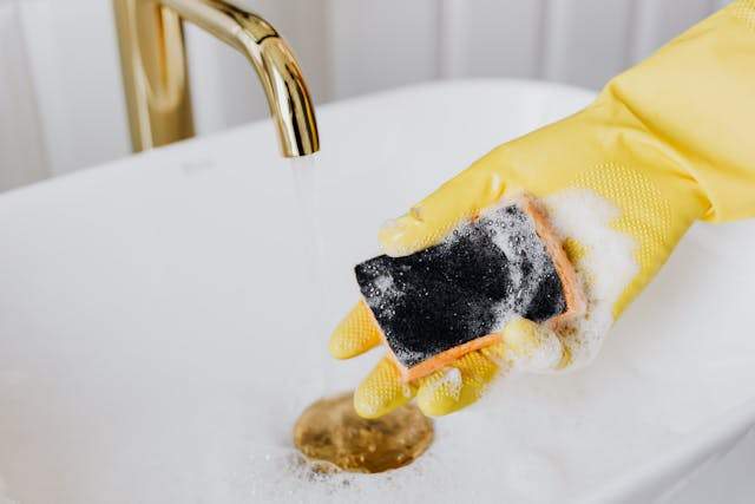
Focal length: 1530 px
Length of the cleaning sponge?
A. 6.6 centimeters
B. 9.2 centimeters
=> B.
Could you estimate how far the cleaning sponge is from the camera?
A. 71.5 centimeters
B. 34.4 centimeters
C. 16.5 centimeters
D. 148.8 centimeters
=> A.
